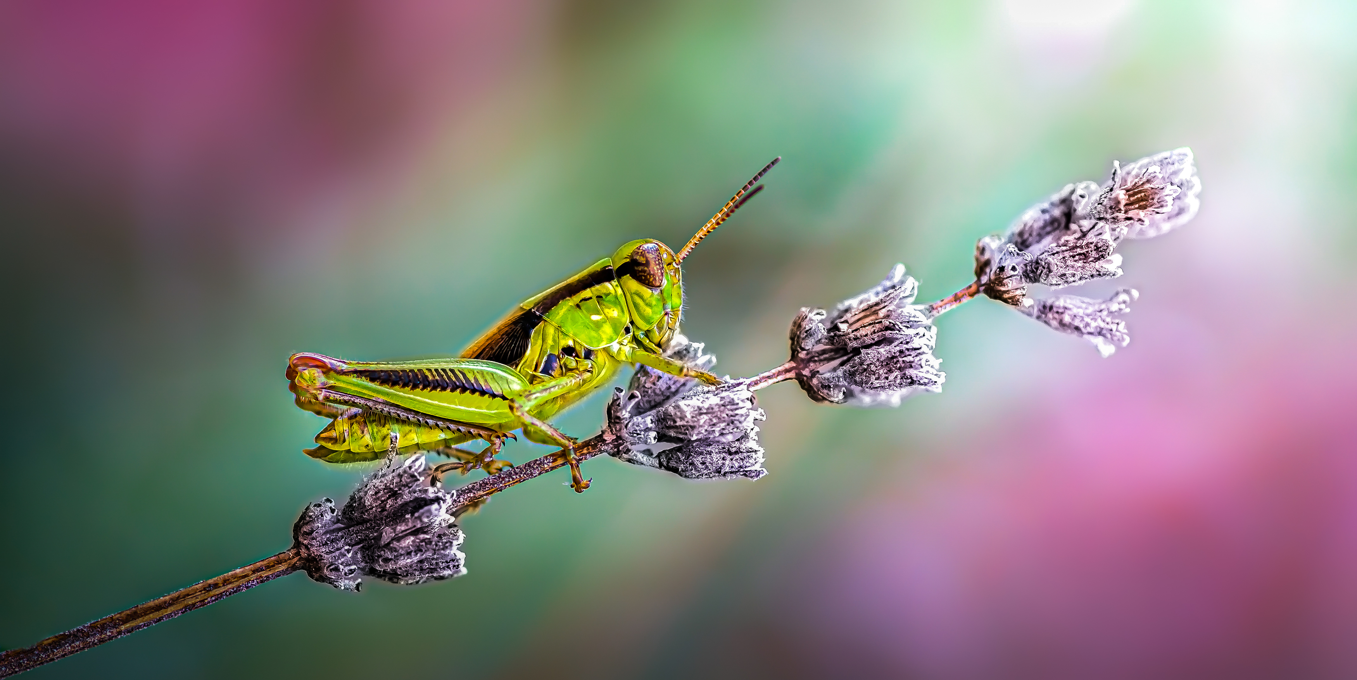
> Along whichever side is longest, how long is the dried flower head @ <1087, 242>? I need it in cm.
1.1cm
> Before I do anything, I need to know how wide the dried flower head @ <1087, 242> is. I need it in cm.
0.8cm
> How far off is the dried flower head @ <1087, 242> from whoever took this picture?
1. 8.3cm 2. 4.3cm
2
